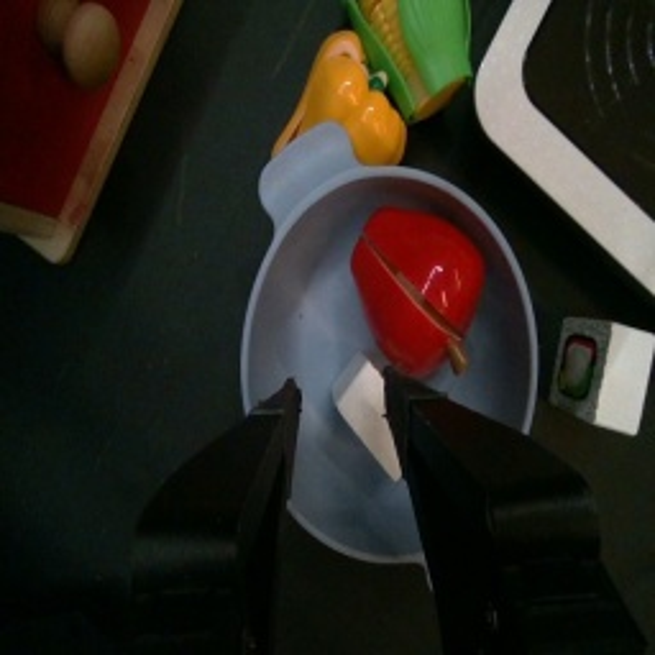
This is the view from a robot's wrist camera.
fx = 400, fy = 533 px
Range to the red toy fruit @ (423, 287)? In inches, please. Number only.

6.0

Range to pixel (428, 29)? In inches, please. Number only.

6.7

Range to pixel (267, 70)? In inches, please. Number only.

7.9

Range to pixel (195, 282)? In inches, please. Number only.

8.1

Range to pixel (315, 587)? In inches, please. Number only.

8.5

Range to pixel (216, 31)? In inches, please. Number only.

7.9

